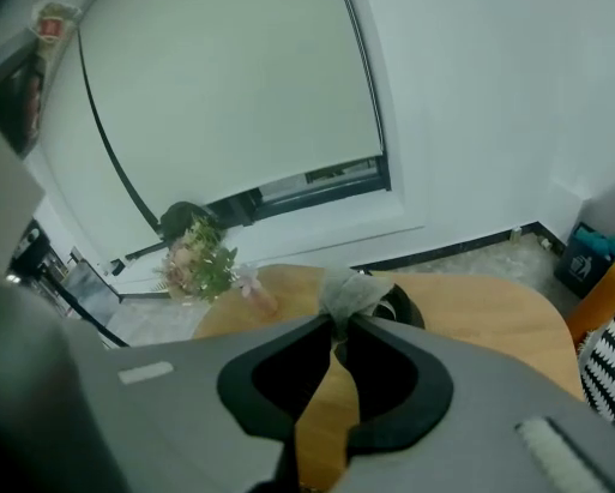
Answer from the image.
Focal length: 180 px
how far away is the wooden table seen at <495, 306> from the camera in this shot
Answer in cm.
Maybe 25.7 centimeters.

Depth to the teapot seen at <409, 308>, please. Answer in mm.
About 177 millimeters from the camera.

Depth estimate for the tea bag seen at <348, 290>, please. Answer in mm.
Approximately 113 millimeters.

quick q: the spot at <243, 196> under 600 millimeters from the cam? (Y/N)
N

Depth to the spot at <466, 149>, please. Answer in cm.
Its depth is about 47.0 centimeters.

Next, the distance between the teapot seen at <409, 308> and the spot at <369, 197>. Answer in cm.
They're about 85.9 centimeters apart.

